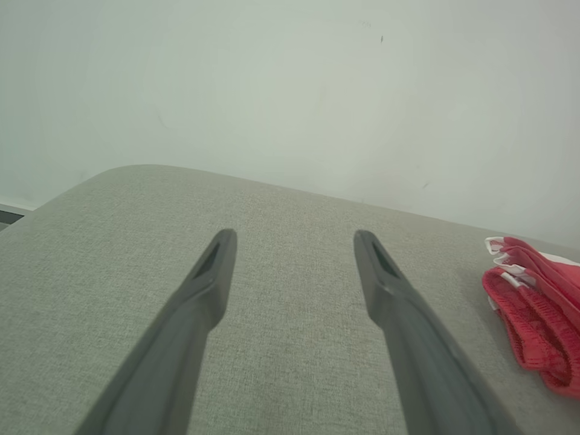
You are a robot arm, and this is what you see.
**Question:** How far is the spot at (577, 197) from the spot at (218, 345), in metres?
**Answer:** Just about 0.802 m.

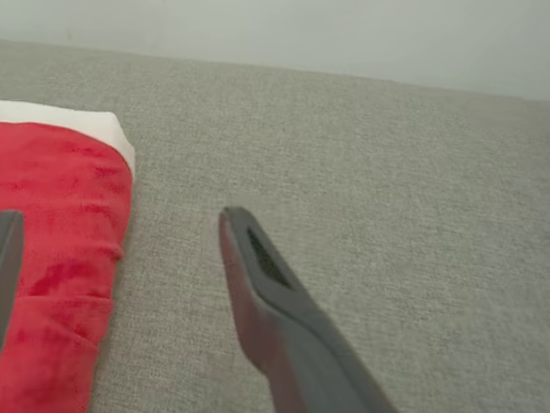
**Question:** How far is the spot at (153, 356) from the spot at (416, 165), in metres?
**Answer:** Just about 0.179 m.

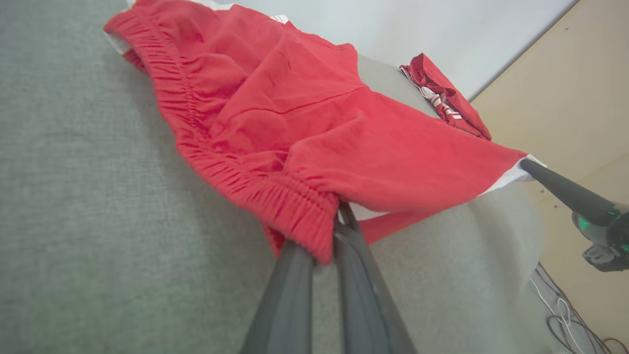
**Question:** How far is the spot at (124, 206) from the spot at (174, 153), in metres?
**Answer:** Just about 0.035 m.

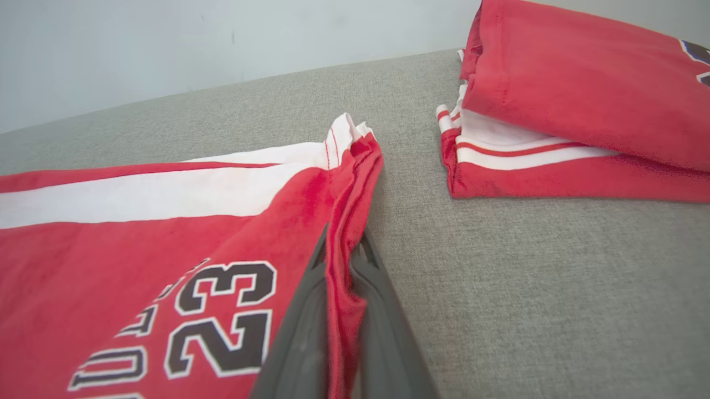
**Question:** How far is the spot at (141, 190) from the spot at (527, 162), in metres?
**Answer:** Just about 0.218 m.

